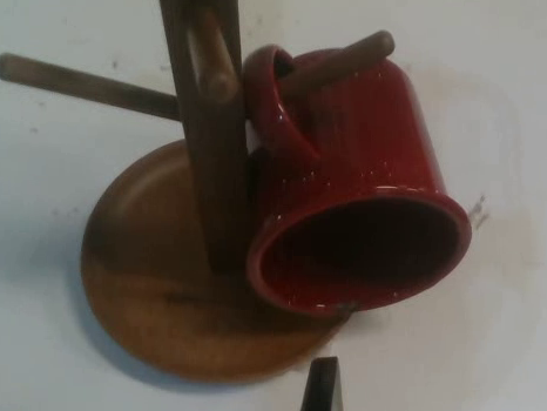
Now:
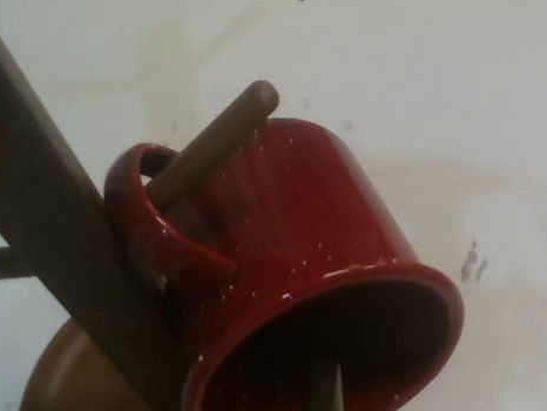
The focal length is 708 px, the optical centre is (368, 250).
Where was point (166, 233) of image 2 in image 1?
[281, 119]
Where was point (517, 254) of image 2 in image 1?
[513, 217]
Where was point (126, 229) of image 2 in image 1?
[253, 107]
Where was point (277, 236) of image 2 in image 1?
[354, 146]
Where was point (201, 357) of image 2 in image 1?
[278, 217]
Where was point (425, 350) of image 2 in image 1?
[427, 266]
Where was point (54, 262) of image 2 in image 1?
[199, 115]
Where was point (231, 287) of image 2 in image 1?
[312, 173]
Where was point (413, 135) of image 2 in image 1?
[460, 93]
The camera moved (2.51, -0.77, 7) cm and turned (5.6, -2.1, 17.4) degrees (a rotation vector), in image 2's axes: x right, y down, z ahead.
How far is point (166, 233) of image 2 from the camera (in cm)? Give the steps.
Match in image 1: (281, 119)
Lens distortion: small
Without the rotation = (281, 119) rotated by (-5.6, 2.1, -17.4) degrees = (283, 216)
Parallax in x = 283 - 166 = 117 px
Pixels from centre = 283 - 368 = -85 px
Depth = (focal length * move right - pixels from centre * move ahead) / parallax = (708 * 2.51 - (-85) * 7) / 117 = (1777.08 - (-595)) / 117 = 2372.08 / 117 = 20.3 cm
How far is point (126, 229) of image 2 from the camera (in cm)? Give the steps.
Match in image 1: (253, 107)
Lens distortion: small
Without the rotation = (253, 107) rotated by (-5.6, 2.1, -17.4) degrees = (254, 214)
Parallax in x = 254 - 126 = 128 px
Pixels from centre = 254 - 368 = -114 px
Depth = (focal length * move right - pixels from centre * move ahead) / parallax = (708 * 2.51 - (-114) * 7) / 128 = (1777.08 - (-798)) / 128 = 2575.08 / 128 = 20.1 cm
